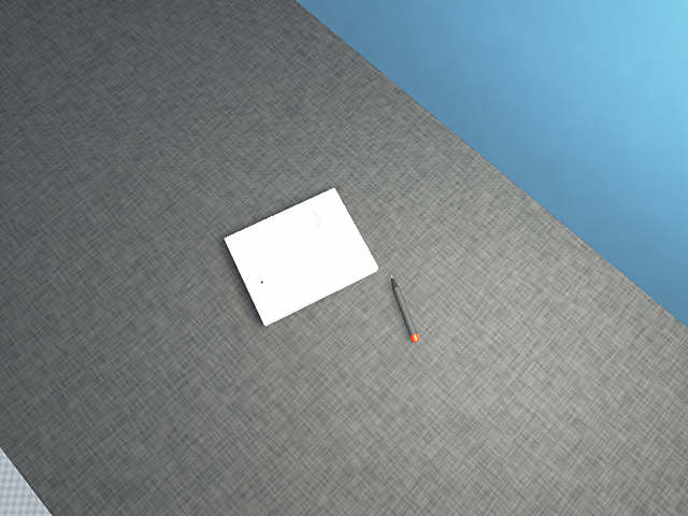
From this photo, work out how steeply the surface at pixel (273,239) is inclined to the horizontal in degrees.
0
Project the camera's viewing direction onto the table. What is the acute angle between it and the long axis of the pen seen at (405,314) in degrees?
23
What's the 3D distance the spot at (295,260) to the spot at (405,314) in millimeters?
164
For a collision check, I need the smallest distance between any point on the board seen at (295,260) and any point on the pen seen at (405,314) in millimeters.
19
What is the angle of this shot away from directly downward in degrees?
17
